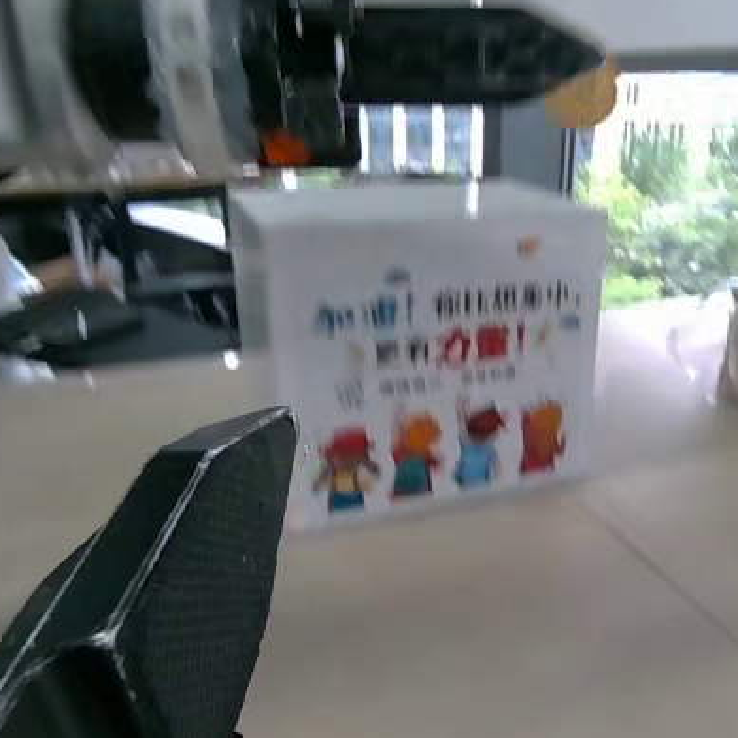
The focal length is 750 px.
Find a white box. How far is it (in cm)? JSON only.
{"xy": [425, 342], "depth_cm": 32.4}
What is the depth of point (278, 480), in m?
0.091
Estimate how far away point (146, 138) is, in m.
0.207
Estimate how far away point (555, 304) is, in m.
0.343
